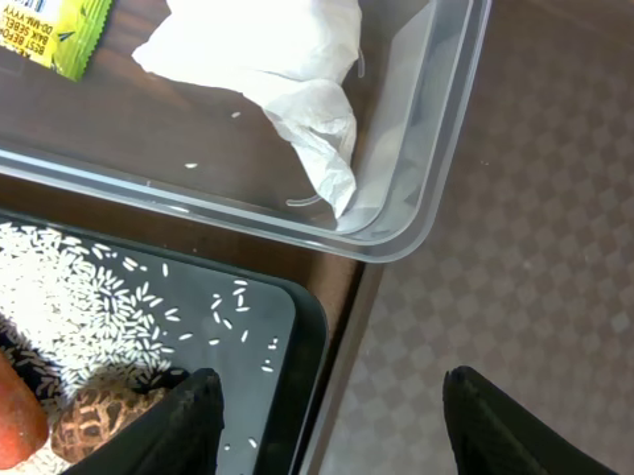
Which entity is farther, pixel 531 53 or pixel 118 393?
pixel 531 53

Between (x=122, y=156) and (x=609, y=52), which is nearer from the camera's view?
(x=122, y=156)

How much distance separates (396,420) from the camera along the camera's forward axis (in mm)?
241

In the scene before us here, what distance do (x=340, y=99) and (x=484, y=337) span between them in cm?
15.8

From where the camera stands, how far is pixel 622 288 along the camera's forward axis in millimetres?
261

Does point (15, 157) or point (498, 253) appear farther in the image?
point (498, 253)

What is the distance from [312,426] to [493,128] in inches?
7.76

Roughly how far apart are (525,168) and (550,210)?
0.030 meters

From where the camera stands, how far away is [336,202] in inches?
8.40

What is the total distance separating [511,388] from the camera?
252 mm

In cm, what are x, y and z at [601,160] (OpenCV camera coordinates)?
(17.5, -4.8, 25.5)

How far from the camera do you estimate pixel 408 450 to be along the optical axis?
24.3cm

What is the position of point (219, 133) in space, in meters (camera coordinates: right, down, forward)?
(-0.049, -0.053, 0.221)

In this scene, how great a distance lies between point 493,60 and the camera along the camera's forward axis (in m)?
0.243

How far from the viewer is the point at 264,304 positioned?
22.7 centimetres

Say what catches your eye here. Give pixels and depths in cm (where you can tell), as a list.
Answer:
- yellow-green wrapper (35,27): 18.9 cm
- clear tub (429,185)
- crumpled white napkin (292,66): 20.5 cm

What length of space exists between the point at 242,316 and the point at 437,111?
0.460 feet

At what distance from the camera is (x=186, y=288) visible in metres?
0.220
